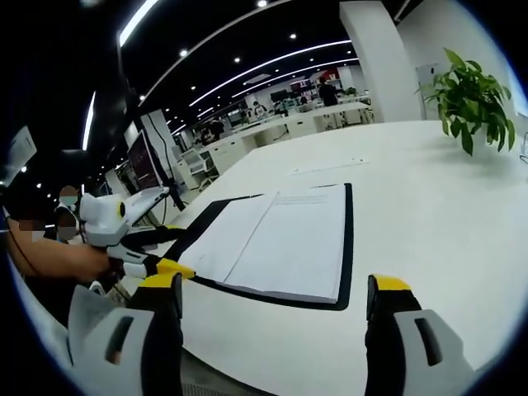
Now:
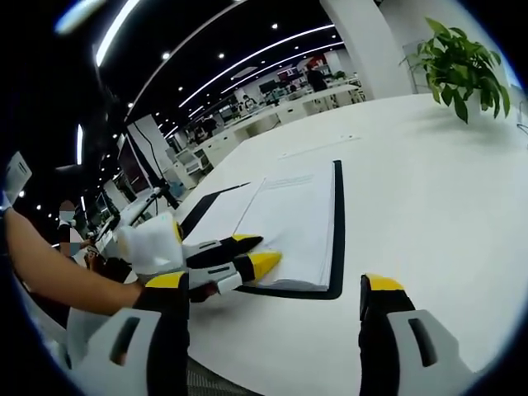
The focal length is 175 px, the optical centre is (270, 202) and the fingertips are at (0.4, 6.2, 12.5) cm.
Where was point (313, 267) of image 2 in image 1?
[322, 282]
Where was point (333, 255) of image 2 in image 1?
[342, 272]
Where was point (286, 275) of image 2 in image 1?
[296, 287]
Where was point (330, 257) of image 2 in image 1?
[339, 274]
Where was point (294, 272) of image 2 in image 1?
[304, 285]
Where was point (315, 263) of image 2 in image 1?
[325, 278]
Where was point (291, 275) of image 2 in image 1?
[301, 288]
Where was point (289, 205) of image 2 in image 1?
[301, 222]
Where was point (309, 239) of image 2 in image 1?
[320, 256]
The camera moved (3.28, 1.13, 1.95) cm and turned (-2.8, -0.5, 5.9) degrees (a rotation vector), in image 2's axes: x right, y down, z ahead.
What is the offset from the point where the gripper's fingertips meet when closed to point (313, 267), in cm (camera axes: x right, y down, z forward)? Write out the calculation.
In image 1: (322, 282)
Lens distortion: too large to triangulate
Depth by eye ≈ 19.4 cm
Right of the camera ≈ 5.1 cm
Down from the camera ≈ 7.8 cm
From the fingertips = (right, down, depth) - fingertips = (5.1, 7.8, 19.4) - (0.4, 6.2, 12.5) = (4.7, 1.6, 6.9) cm
If I closed now, would that point be between the fingertips? no
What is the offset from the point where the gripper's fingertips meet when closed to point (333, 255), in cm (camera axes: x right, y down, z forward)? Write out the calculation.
In image 1: (342, 272)
Lens distortion: too large to triangulate
Depth by eye ≈ 20.4 cm
Right of the camera ≈ 8.0 cm
Down from the camera ≈ 6.7 cm
From the fingertips = (right, down, depth) - fingertips = (8.0, 6.7, 20.4) - (0.4, 6.2, 12.5) = (7.6, 0.5, 7.9) cm
If I closed now, would that point be between the fingertips? no
